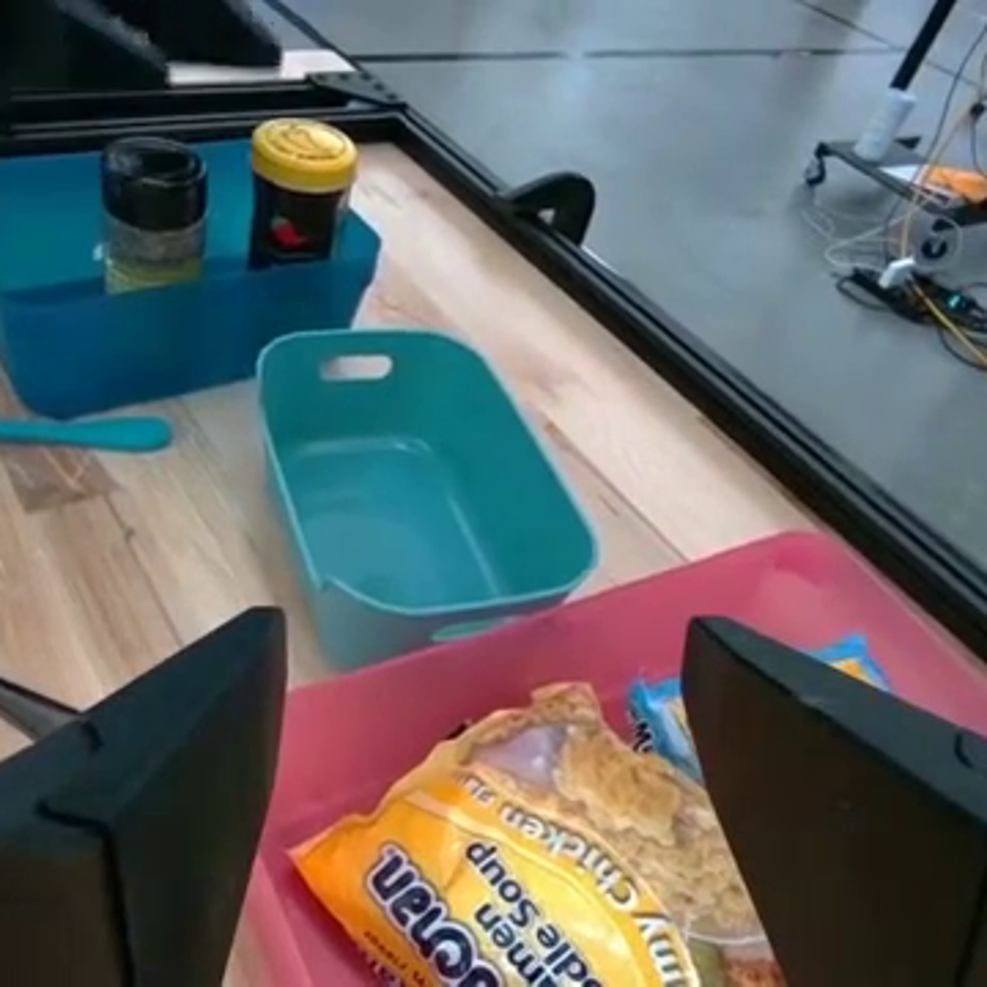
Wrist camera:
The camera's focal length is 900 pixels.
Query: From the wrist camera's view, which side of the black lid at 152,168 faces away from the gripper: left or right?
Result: left
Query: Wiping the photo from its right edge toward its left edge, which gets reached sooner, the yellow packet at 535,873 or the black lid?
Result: the yellow packet
